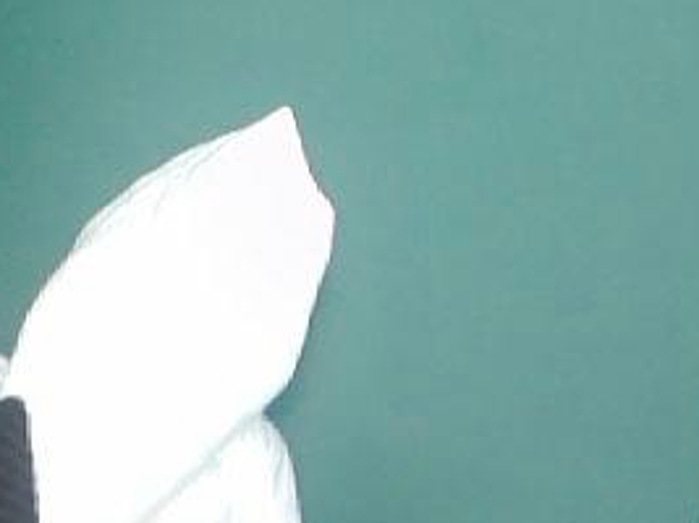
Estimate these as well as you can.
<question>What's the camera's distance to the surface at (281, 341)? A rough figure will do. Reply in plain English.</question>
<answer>The z-distance from the camera to the surface at (281, 341) is 328 mm.</answer>
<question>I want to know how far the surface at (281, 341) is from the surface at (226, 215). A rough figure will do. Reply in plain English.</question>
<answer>Between the surface at (281, 341) and the surface at (226, 215), the distance is 35 mm.</answer>
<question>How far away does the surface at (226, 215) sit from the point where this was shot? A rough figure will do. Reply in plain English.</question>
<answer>From where the picture was taken, the surface at (226, 215) is about 332 mm away.</answer>
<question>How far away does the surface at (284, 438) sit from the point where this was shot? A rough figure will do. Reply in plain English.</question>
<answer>The estimated depth of the surface at (284, 438) from the camera is 337 mm.</answer>
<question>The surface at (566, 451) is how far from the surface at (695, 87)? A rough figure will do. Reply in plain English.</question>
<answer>The segment joining the surface at (695, 87) and the surface at (566, 451) has a length of 107 mm.</answer>
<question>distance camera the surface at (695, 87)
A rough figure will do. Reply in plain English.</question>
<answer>Measured from the camera, the surface at (695, 87) is 360 mm away.</answer>
